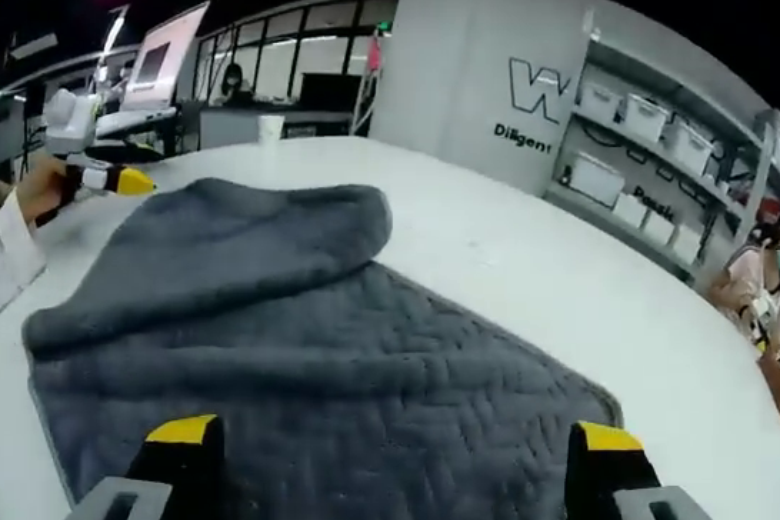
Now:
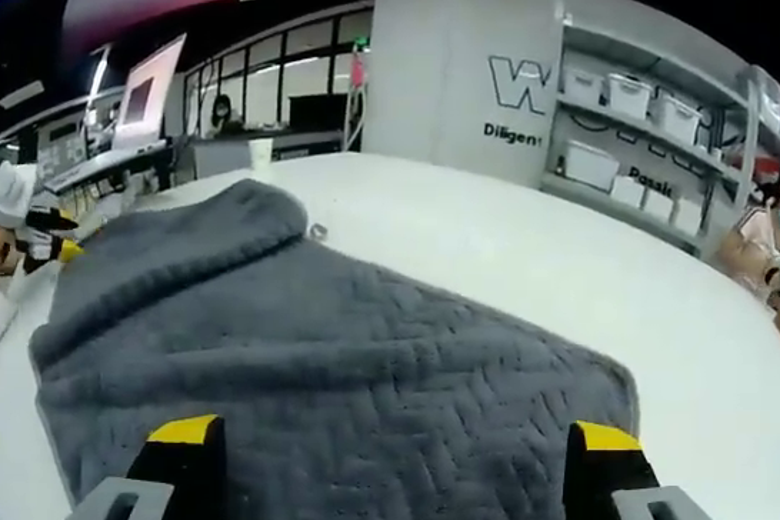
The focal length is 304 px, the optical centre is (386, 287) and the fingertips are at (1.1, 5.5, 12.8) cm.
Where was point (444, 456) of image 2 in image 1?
[445, 471]
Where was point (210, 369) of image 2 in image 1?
[217, 367]
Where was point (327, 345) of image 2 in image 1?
[337, 352]
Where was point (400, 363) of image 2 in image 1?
[410, 379]
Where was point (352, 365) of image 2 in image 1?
[362, 376]
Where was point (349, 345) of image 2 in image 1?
[359, 355]
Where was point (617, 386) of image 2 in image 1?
[607, 416]
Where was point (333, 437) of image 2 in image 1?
[340, 446]
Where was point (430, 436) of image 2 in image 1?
[433, 451]
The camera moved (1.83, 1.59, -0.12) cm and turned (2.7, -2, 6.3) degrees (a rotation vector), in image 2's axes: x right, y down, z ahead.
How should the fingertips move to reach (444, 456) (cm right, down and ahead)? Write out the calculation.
Same point in image 1: (445, 471)
Lens distortion: too large to triangulate
Depth: about 13.5 cm
Right of the camera: about 3.0 cm
Down from the camera: about 8.5 cm
Offset = (right, down, depth) - fingertips = (3.0, 8.5, 13.5) - (1.1, 5.5, 12.8) = (1.9, 3.0, 0.7) cm
Would the fingertips close on that exact spot? no
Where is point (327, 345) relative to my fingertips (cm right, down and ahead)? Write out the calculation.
Same point in image 1: (337, 352)
Lens distortion: small
Corrected for the turn = (337, 352) rotated by (-2.7, 2, -6.3) degrees = (356, 371)
Parallax in x = 356 - 327 = 29 px
Pixels from centre = 356 - 386 = -30 px
Depth = (focal length * move right - pixels from centre * move ahead) / parallax = (304 * 1.83 - (-30) * (-0.12)) / 29 = (556.32 - 3.6) / 29 = 552.72 / 29 = 19.1 cm
Right of the camera = (x - centre x) * depth / focal length = (327 - 386) * 19.1 / 304 = -3.7 cm
Down from the camera = (y - centre y) * depth / focal length = (345 - 287) * 19.1 / 304 = 3.6 cm
Offset = (right, down, depth) - fingertips = (-3.7, 3.6, 19.1) - (1.1, 5.5, 12.8) = (-4.8, -1.9, 6.3) cm
Would the fingertips close on that exact spot? no
